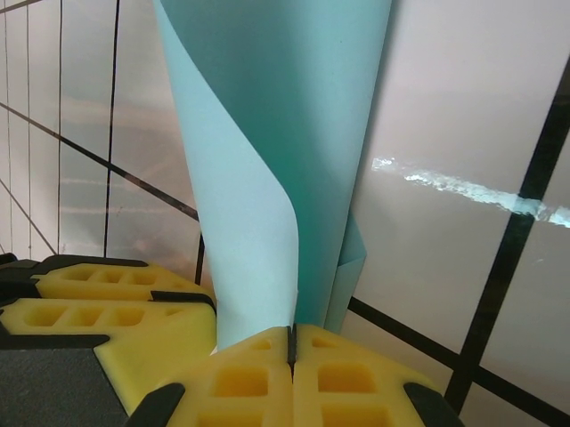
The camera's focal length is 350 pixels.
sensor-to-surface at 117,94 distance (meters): 0.19
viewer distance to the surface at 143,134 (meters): 0.17
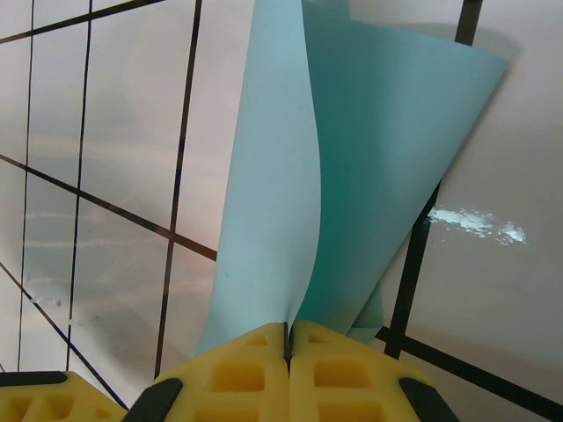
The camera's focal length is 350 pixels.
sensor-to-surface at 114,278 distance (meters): 0.18
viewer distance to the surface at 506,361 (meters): 0.07
